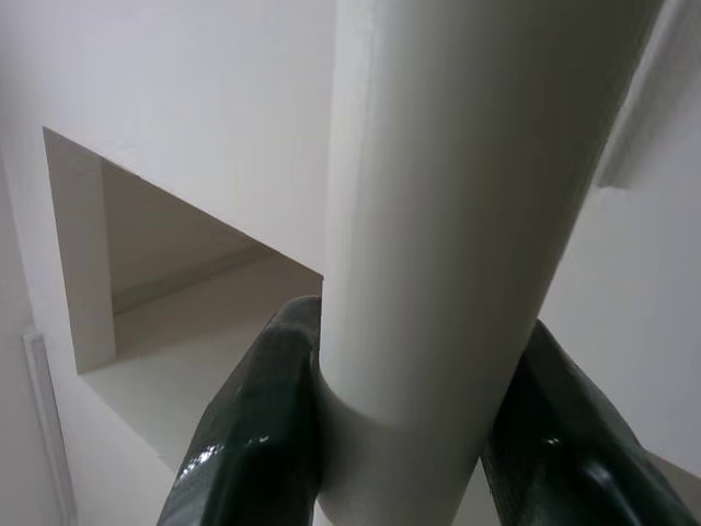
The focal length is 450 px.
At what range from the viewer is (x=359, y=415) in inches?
2.40

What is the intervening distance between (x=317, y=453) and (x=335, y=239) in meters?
0.033

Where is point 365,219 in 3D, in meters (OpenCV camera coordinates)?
(0.002, -0.005, 0.054)

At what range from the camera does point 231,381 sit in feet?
0.209

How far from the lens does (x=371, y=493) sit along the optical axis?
0.068 meters

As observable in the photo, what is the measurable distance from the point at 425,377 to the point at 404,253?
1.6 cm

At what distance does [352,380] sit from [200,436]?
0.069 ft

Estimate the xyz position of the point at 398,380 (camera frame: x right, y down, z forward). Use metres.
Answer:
(0.006, 0.015, 0.057)

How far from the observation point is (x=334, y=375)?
0.061 metres

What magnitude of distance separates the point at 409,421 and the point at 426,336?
0.043ft

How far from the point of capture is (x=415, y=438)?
61 millimetres

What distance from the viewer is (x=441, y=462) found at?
65 millimetres

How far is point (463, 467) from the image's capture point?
2.72 inches

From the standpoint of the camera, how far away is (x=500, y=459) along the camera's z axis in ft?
0.220

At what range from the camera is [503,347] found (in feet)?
0.188

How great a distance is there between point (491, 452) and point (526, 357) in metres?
0.016

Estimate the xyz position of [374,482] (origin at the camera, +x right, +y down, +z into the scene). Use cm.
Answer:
(0.3, 3.3, 6.7)
